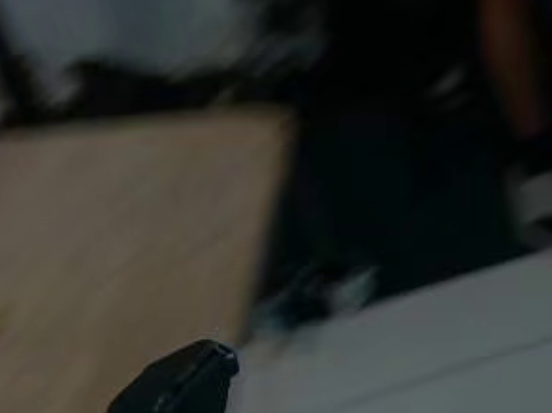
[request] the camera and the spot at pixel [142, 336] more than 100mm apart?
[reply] Yes
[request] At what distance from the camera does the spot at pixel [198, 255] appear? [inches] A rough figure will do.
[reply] Maybe 12in.
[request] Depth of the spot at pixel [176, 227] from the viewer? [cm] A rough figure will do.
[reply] Its depth is about 31cm.
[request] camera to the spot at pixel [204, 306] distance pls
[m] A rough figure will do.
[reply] Approximately 0.27m.
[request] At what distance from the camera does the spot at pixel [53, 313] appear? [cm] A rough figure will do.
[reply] Depth: 30cm.
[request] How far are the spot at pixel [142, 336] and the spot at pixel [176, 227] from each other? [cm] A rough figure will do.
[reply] roughly 6cm
